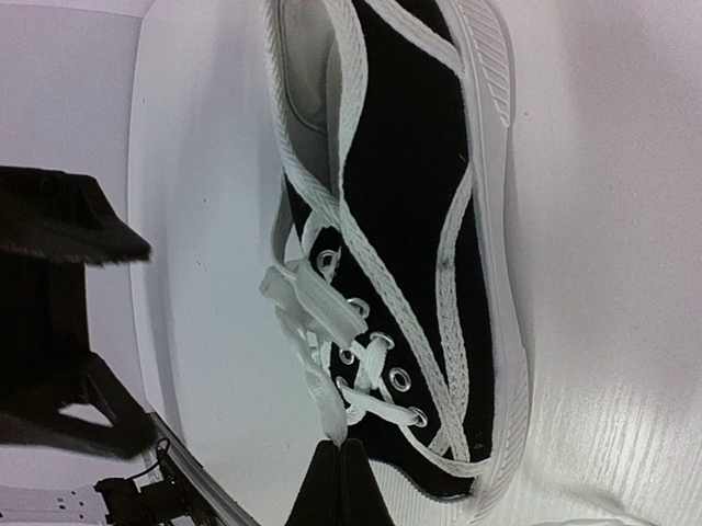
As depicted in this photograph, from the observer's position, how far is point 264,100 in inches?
9.73

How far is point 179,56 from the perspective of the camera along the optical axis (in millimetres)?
375

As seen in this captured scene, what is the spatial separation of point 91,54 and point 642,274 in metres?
0.761

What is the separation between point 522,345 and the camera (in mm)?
131

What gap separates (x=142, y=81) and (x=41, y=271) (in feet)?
1.725

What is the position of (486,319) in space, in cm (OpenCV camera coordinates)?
(4.2, 1.6, 10.5)

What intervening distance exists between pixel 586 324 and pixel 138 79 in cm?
67.9

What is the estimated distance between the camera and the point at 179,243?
0.387 meters

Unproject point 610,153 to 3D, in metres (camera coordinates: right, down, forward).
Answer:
(0.093, -0.038, 0.105)

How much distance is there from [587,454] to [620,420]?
0.80 inches

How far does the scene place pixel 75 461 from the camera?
496 millimetres

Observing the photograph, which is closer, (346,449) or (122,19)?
(346,449)

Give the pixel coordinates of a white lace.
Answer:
[327,398]

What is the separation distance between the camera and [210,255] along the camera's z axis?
32.7 cm

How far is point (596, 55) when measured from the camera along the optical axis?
0.334 ft

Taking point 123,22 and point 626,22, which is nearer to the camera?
point 626,22

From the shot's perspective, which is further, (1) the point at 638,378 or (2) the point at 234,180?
(2) the point at 234,180

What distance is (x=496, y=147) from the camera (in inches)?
4.72
